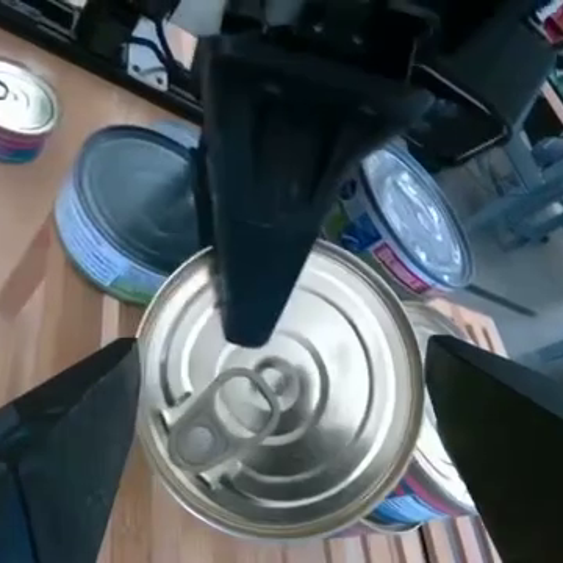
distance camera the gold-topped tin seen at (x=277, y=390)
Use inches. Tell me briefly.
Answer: Roughly 5.6 inches from the viewpoint.
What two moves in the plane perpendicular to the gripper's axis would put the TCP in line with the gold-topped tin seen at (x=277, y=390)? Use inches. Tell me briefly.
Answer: Move the gripper 0.2 inches right and 0.9 inches down.
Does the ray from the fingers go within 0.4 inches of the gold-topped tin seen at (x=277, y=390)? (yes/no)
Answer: No.
